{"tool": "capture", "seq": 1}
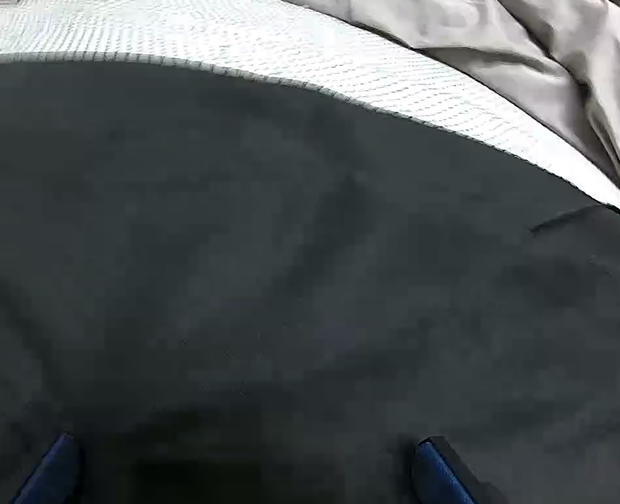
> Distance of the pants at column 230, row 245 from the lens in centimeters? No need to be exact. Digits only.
14
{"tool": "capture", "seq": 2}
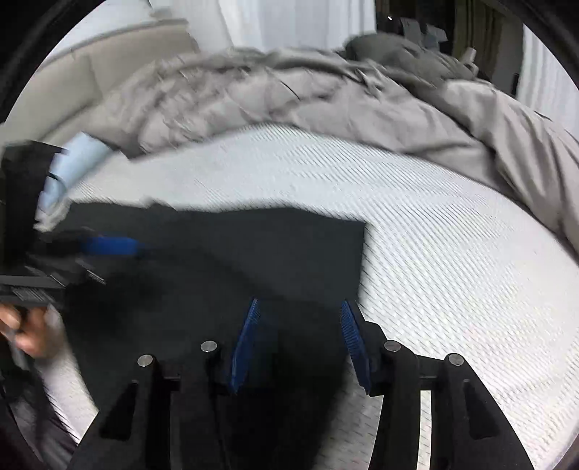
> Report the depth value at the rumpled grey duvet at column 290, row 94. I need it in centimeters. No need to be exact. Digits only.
49
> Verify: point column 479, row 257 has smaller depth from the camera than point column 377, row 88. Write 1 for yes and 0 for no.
1
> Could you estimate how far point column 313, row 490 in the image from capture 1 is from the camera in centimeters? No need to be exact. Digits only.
9
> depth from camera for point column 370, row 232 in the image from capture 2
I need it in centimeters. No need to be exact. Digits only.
24
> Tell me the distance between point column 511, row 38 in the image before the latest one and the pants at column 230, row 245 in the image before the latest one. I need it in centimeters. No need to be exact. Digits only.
49
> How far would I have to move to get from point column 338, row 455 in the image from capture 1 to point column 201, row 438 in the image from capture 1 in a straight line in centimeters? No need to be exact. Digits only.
4
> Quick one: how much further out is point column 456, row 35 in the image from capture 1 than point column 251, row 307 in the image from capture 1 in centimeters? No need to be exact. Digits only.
31
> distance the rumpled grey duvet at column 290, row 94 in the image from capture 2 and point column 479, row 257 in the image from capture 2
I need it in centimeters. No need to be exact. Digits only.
56
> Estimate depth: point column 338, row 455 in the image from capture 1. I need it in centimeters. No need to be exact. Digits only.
10
